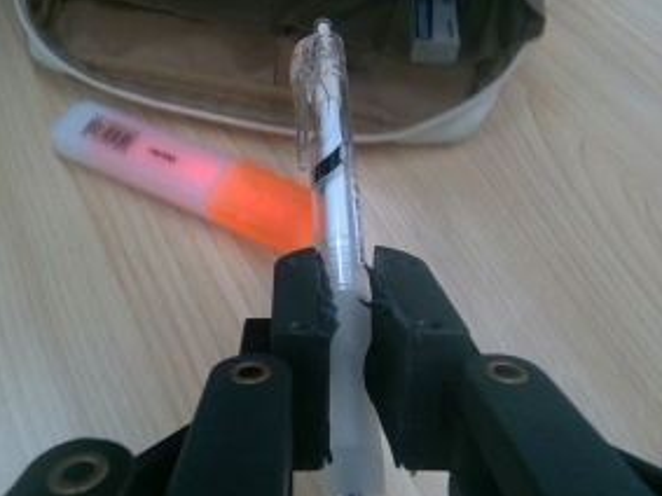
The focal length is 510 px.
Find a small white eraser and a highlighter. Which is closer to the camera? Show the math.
Small white eraser: pixel (440, 38), depth: about 19.8 cm
Highlighter: pixel (244, 197), depth: about 17.5 cm
Depths: 17.5 < 19.8
Closer to the camera: highlighter
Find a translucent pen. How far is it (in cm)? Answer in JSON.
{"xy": [354, 471], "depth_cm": 9.0}
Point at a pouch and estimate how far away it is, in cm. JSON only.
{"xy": [183, 45], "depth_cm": 22.6}
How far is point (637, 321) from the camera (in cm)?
16.0
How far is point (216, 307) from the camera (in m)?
0.175
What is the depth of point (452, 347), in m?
0.073
